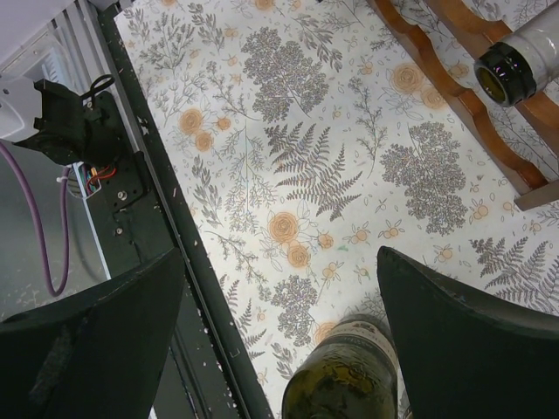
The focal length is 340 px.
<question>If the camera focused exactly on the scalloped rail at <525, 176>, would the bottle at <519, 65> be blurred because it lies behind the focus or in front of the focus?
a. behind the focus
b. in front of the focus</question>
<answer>b. in front of the focus</answer>
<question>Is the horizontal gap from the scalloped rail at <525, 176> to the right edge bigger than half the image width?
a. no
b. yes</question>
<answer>a. no</answer>
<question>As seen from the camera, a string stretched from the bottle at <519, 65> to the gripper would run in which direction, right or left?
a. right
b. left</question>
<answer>b. left</answer>
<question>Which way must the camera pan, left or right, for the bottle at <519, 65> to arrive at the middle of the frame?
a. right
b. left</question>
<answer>a. right</answer>
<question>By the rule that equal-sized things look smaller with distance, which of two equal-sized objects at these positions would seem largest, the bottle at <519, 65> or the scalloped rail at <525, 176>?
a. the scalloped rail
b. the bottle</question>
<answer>b. the bottle</answer>
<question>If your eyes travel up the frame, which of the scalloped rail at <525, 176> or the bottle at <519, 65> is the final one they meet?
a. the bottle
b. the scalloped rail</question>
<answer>a. the bottle</answer>
